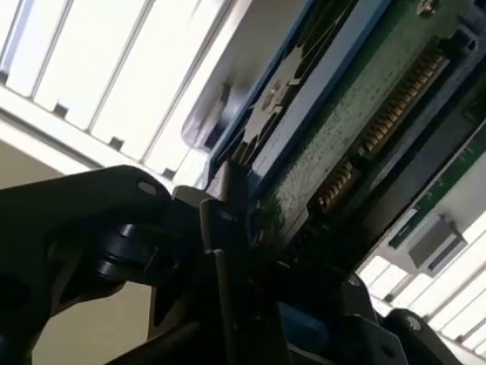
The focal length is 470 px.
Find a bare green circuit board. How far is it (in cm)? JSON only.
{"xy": [405, 33], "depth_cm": 10.4}
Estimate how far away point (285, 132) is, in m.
0.140
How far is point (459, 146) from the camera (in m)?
0.098
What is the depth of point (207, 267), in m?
0.100
